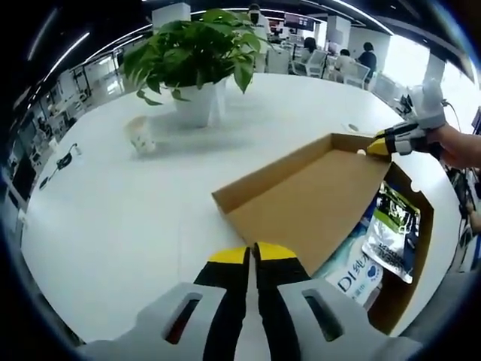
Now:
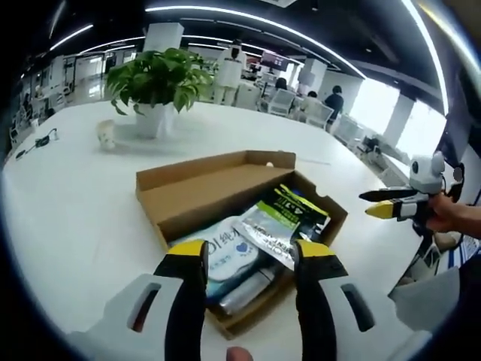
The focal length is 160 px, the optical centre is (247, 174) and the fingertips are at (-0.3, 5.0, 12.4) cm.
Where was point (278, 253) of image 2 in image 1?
[397, 268]
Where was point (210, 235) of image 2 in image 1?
[343, 267]
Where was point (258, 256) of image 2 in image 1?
[383, 276]
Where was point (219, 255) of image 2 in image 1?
[354, 287]
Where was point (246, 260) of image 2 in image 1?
[375, 284]
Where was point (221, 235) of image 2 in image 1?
[354, 264]
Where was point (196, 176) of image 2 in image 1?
[285, 179]
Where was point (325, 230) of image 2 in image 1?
[420, 231]
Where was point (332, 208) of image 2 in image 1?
[422, 205]
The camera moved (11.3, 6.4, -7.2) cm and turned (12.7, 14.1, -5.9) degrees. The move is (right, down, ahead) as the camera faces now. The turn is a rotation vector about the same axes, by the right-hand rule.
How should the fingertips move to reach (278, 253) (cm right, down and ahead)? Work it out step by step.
Same point in image 1: (397, 268)
Lens distortion: too large to triangulate
Estimated depth ≈ 19.0 cm
Right of the camera ≈ 4.1 cm
Down from the camera ≈ 10.4 cm
Offset = (right, down, depth) - fingertips = (4.1, 10.4, 19.0) - (-0.3, 5.0, 12.4) = (4.4, 5.4, 6.6) cm
Would the fingertips close on that exact spot? no
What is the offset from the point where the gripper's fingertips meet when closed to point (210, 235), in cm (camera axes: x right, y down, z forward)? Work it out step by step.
Same point in image 1: (343, 267)
Lens distortion: too large to triangulate
Estimated depth ≈ 19.8 cm
Right of the camera ≈ -5.0 cm
Down from the camera ≈ 8.1 cm
Offset = (right, down, depth) - fingertips = (-5.0, 8.1, 19.8) - (-0.3, 5.0, 12.4) = (-4.7, 3.1, 7.4) cm
Would the fingertips close on that exact spot? no
